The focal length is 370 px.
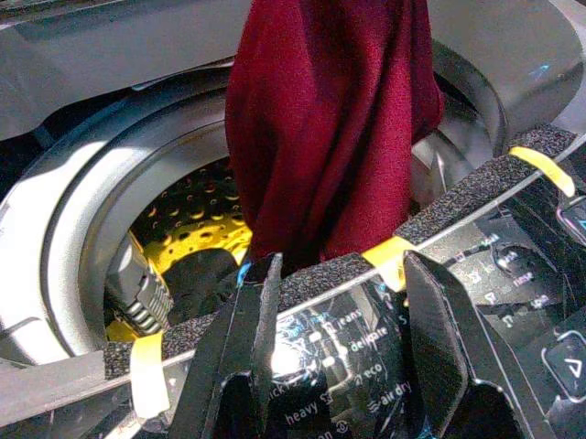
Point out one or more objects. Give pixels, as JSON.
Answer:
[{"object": "drum", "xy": [182, 219]}]

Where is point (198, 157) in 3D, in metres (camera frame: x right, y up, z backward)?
(-0.113, 0.070, -0.428)

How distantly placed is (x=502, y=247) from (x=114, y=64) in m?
0.303

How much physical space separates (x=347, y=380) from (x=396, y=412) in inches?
0.66

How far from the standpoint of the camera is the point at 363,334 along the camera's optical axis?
108 mm

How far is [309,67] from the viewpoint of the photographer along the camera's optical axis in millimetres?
160

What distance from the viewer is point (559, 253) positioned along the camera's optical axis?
0.414 feet

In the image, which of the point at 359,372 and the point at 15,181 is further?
the point at 15,181

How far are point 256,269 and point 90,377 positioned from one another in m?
0.057

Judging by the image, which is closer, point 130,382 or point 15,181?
point 130,382

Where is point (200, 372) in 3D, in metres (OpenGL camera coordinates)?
(-0.018, -0.029, -0.070)

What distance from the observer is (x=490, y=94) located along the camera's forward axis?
277mm

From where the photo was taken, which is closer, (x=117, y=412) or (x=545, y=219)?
(x=117, y=412)

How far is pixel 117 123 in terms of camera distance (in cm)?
35.6

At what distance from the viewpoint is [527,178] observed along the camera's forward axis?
0.143 m

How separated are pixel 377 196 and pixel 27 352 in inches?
8.98

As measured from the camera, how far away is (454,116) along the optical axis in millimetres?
359

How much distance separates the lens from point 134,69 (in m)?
0.306
